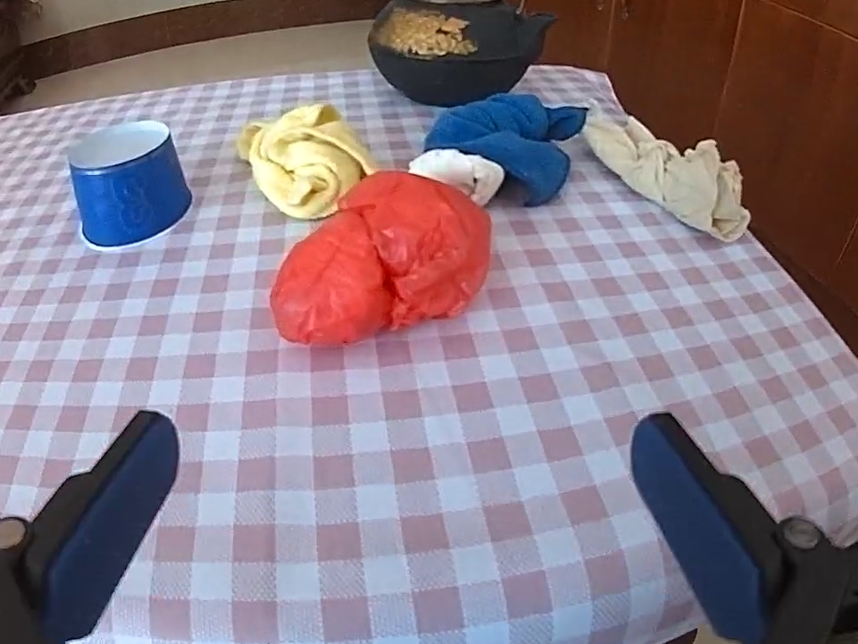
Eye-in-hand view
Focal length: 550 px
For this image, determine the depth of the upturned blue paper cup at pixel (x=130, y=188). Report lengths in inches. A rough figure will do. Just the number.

11

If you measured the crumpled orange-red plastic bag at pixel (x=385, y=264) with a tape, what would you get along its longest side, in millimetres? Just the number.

99

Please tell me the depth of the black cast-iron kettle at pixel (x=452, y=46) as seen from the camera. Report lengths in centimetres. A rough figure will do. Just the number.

41

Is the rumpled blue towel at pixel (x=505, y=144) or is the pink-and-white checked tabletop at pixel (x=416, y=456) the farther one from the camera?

rumpled blue towel

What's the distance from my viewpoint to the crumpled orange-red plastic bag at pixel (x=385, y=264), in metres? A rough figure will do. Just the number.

0.23

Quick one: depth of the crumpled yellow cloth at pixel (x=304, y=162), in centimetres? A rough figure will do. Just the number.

31

